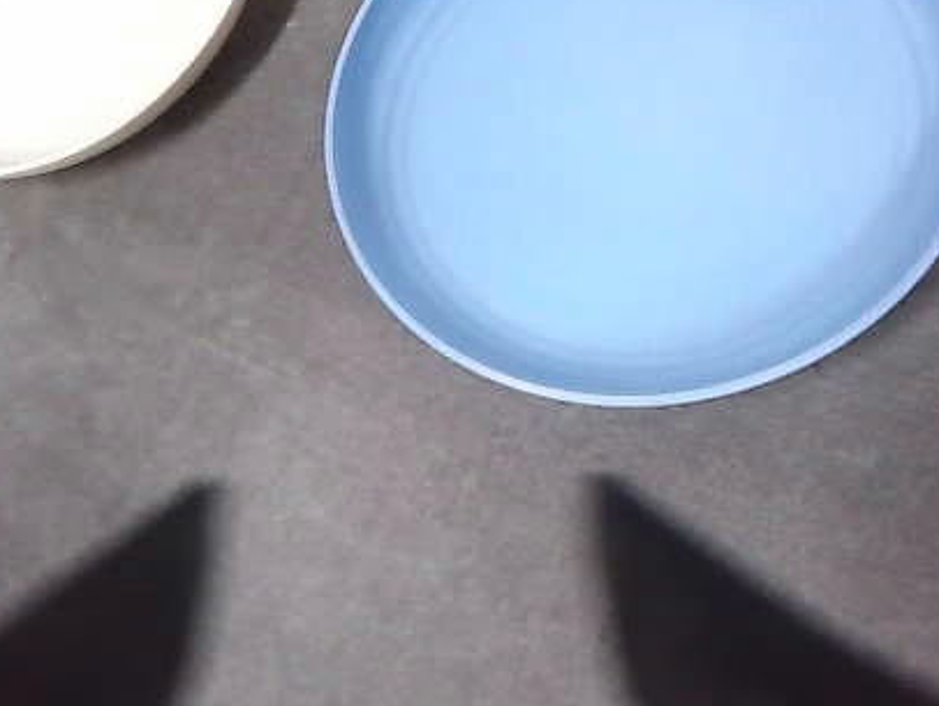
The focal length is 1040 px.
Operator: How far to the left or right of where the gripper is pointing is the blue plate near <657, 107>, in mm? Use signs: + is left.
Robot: -85
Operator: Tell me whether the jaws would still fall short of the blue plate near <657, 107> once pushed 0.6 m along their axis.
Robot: No
